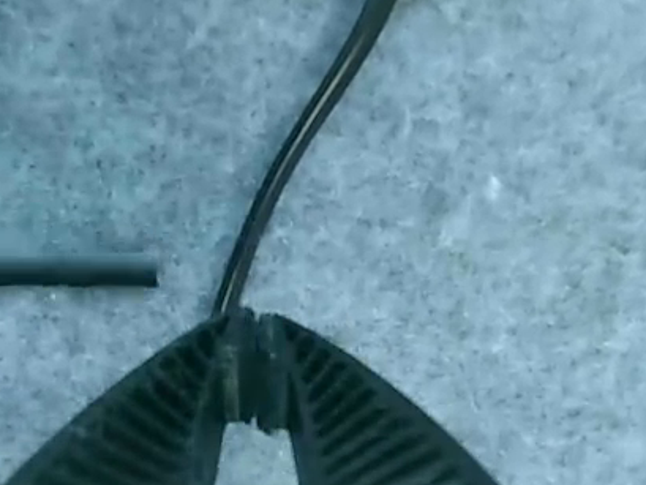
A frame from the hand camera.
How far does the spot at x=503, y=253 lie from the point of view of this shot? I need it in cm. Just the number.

14.3

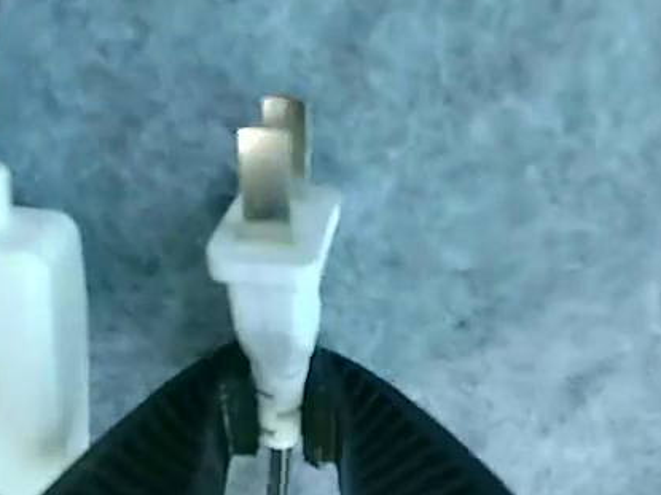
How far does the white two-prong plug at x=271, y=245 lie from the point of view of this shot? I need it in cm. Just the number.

8.8

